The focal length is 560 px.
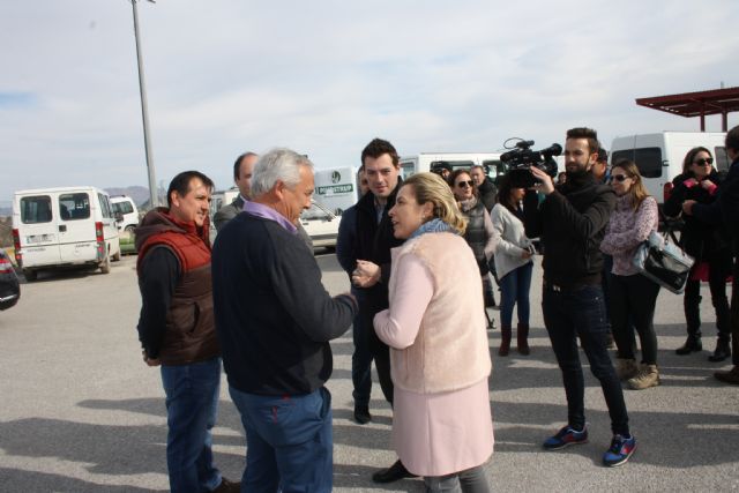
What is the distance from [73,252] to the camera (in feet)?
42.0

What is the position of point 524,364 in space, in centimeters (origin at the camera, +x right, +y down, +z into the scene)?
(144, 109, 520)

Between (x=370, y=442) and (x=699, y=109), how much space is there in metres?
21.6

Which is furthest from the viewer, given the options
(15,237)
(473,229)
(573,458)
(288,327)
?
(15,237)

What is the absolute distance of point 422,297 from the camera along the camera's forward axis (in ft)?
6.96

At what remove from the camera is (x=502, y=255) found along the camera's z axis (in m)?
5.59

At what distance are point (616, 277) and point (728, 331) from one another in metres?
1.30

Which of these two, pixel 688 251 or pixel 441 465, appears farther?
pixel 688 251

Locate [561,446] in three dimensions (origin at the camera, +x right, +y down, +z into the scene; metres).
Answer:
(1.19, 1.24, 3.47)

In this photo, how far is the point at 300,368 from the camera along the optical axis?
2094 mm

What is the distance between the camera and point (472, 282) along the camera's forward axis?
2230 mm

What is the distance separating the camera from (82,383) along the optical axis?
530cm

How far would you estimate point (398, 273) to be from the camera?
2180mm

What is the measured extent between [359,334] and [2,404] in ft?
10.9

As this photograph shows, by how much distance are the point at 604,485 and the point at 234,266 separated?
2.37 metres

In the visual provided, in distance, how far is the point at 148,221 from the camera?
282 centimetres

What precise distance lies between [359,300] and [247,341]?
1.53 metres

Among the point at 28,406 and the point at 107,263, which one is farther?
the point at 107,263

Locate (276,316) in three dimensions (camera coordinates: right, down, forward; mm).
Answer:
(-339, 257, 2041)

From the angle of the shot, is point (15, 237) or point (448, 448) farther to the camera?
point (15, 237)

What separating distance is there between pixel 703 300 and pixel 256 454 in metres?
6.83

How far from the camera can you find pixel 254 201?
2146mm

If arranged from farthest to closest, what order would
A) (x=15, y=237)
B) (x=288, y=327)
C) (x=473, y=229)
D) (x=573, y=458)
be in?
(x=15, y=237) → (x=473, y=229) → (x=573, y=458) → (x=288, y=327)
